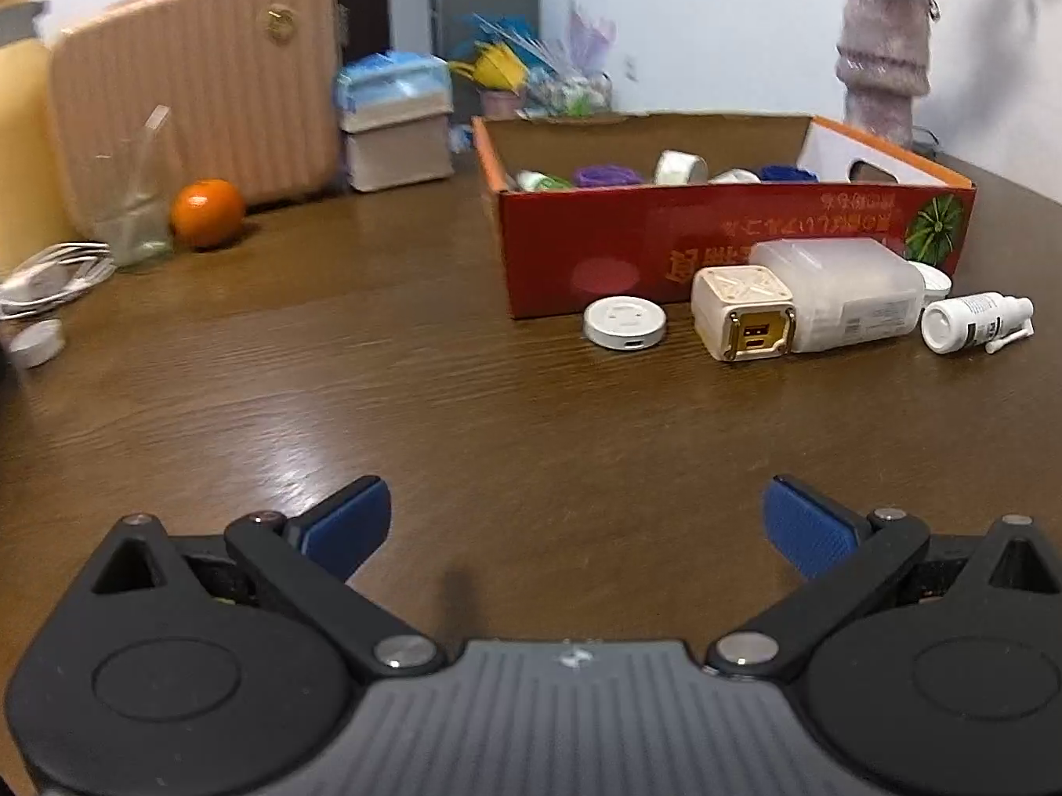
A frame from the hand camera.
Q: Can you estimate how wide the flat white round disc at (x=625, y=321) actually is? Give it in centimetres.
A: Approximately 4.2 cm.
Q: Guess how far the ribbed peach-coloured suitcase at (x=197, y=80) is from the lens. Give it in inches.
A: Close to 15.9 in.
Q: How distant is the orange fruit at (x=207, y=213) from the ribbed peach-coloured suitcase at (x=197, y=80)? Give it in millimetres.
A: About 133 mm, straight-line.
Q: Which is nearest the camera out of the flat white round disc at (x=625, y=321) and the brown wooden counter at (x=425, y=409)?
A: That would be the brown wooden counter.
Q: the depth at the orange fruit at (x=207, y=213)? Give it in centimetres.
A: It's about 40.4 cm away.
